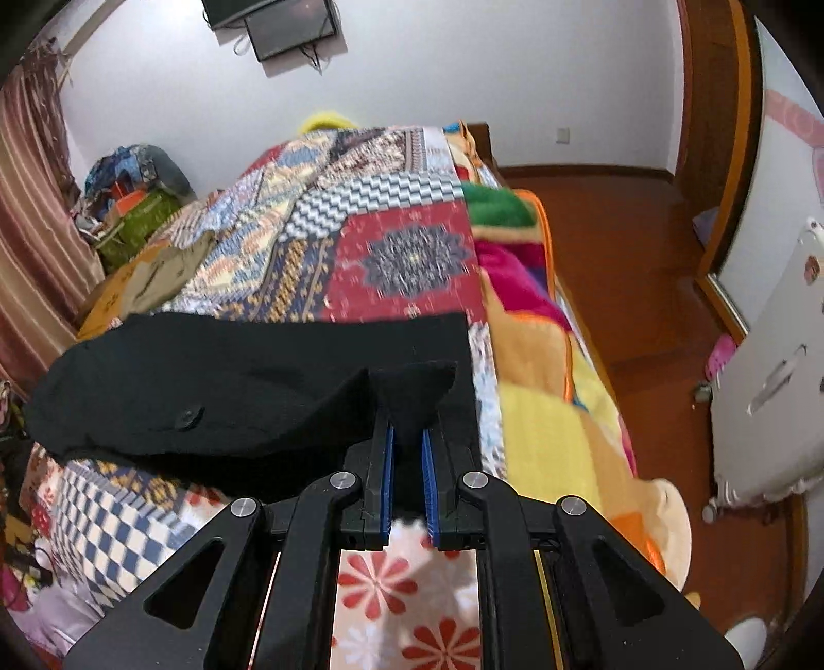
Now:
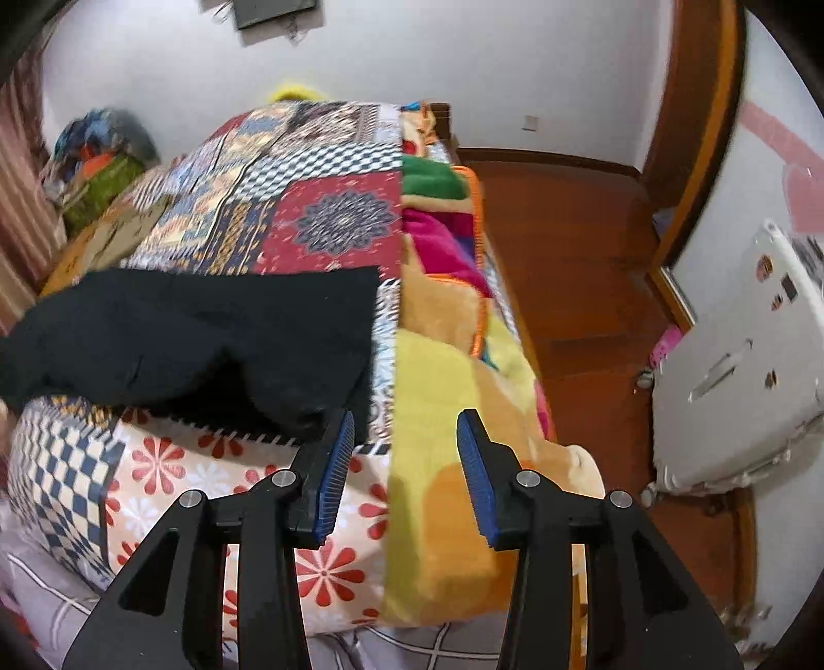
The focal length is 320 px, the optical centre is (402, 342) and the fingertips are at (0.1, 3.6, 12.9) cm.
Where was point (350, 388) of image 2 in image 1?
[461, 454]
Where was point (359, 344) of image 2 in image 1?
[462, 403]
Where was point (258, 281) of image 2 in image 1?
[330, 329]
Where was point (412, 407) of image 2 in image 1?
[525, 470]
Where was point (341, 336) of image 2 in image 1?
[442, 395]
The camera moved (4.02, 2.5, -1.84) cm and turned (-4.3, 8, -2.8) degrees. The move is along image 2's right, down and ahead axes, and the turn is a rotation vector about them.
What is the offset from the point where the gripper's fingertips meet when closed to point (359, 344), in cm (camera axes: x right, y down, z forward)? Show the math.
Same point in image 1: (462, 403)
Lens distortion: small
With the camera's turn undone = (462, 403) rotated by (4.3, -8, 2.8) degrees = (414, 379)
Disparity in x = 414 − 359 = 55 px
Pixels from centre = 414 − 402 = 12 px
Depth = (focal length × move right − pixels from centre × move ahead) ÷ disparity = (320 × 4.02 − 12 × (-1.84)) ÷ 55 = (1286.4 − (-22.08)) ÷ 55 = 1308.48 ÷ 55 = 23.8 cm
Right of the camera = (x − centre x) × depth ÷ focal length = (359 − 402) × 23.8 ÷ 320 = -3.2 cm
Down from the camera = (y − centre y) × depth ÷ focal length = (344 − 342) × 23.8 ÷ 320 = 0.1 cm
From the fingertips = (right, down, depth) − fingertips = (-3.2, 0.1, 23.8) − (0.1, 3.6, 12.9) = (-3.3, -3.5, 10.9) cm
Between the fingers? no
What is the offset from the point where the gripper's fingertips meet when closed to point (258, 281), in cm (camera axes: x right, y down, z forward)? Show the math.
Same point in image 1: (330, 329)
Lens distortion: too large to triangulate
Estimated depth ≈ 26.7 cm
Right of the camera ≈ -13.1 cm
Down from the camera ≈ -5.6 cm
From the fingertips = (right, down, depth) − fingertips = (-13.1, -5.6, 26.7) − (0.1, 3.6, 12.9) = (-13.2, -9.2, 13.8) cm
Between the fingers? no
